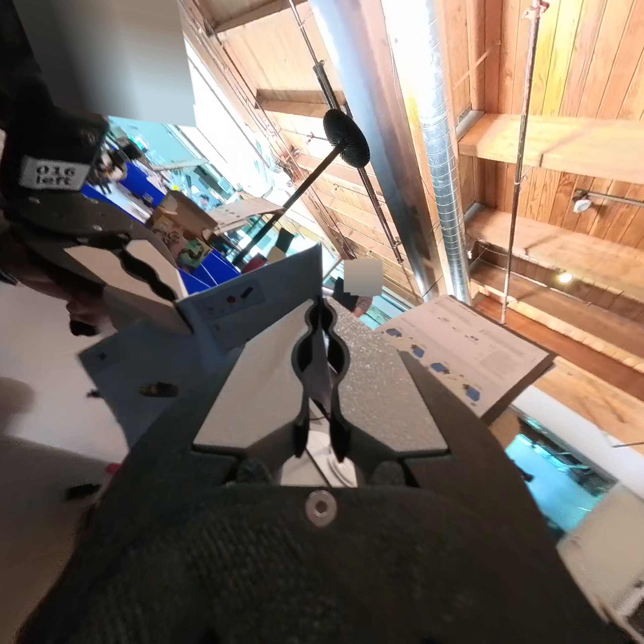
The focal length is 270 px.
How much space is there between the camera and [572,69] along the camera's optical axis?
1946 mm

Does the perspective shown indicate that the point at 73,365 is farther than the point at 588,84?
No

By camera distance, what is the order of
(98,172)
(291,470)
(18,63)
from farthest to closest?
(98,172) → (291,470) → (18,63)

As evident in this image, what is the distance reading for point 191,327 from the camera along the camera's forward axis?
0.21 m

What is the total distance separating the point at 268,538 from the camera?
0.151 feet

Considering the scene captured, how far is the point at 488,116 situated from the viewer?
260.4 cm

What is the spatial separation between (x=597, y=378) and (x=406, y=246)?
3.76 m

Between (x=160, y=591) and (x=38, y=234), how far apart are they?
25.2 cm

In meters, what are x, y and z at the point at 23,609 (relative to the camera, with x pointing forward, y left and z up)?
(0.147, 0.162, -0.157)

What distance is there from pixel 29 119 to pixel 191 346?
0.17 m

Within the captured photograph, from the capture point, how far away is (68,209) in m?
0.21

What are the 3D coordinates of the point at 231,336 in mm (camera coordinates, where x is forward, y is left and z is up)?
(198, 66, -11)

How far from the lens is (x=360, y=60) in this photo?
6.952 feet

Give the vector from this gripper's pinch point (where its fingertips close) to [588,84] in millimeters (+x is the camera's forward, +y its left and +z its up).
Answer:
(1802, -1928, 1705)

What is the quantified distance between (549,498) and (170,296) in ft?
23.24

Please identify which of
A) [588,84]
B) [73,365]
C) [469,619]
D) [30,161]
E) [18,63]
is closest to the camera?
[469,619]

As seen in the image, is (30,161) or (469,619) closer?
(469,619)

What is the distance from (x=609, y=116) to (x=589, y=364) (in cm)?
386.4

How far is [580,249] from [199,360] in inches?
157.46

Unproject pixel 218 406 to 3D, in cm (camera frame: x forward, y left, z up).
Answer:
(7.4, 2.8, -2.3)

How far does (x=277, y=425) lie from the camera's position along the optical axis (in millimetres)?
69

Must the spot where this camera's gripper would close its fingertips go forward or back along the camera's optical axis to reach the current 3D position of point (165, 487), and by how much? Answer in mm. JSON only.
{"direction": "back", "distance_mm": 96}

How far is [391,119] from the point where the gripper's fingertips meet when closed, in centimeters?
309.8

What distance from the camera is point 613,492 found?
484.8cm

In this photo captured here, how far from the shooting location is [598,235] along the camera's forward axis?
2.82 metres

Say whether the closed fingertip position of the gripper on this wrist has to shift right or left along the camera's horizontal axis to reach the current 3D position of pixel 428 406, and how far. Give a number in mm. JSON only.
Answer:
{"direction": "right", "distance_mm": 29}

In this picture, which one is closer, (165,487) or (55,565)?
(165,487)
